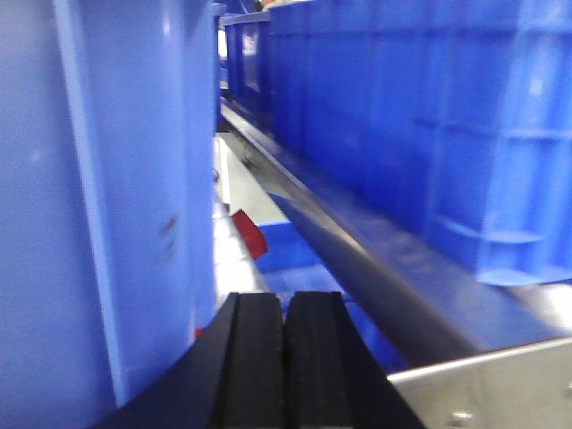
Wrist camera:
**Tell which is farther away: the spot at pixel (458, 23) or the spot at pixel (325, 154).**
The spot at pixel (325, 154)

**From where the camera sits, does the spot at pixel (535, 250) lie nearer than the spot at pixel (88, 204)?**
No

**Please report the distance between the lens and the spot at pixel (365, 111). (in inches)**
Roughly 13.4 inches

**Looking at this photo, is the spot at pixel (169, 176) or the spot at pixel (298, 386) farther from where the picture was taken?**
The spot at pixel (169, 176)

